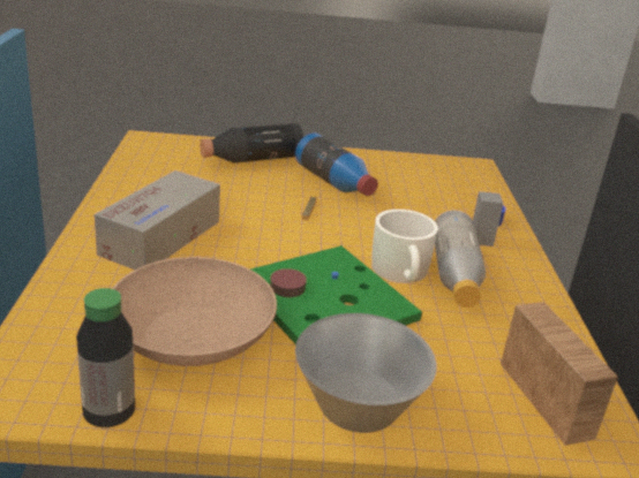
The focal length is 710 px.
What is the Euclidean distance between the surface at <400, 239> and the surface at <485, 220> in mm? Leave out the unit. 172
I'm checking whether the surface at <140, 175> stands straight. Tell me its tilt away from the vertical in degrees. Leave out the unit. 90
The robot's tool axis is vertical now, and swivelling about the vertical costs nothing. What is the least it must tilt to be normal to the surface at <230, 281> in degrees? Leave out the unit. 52
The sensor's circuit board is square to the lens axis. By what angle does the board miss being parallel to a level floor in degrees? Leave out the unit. 60
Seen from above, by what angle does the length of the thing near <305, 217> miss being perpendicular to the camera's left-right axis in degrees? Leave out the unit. 8
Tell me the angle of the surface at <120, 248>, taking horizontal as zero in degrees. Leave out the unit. 90
